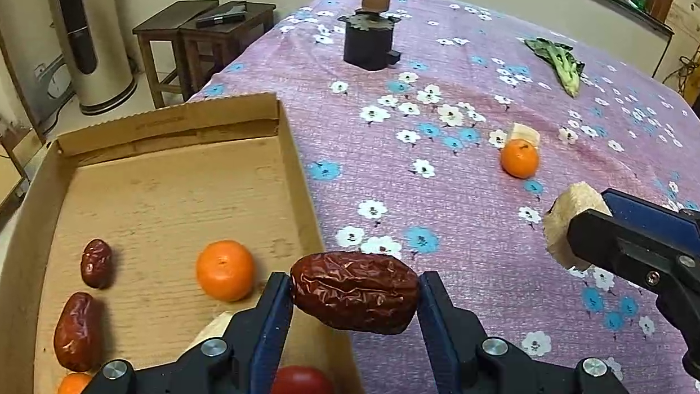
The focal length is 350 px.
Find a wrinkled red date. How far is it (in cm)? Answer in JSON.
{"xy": [353, 290], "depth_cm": 10.5}
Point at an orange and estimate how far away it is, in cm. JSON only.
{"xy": [224, 268], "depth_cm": 17.0}
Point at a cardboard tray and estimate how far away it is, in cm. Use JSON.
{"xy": [172, 181], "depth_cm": 23.7}
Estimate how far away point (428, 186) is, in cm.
27.6
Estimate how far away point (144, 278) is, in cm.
18.2
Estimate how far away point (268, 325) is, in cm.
9.0
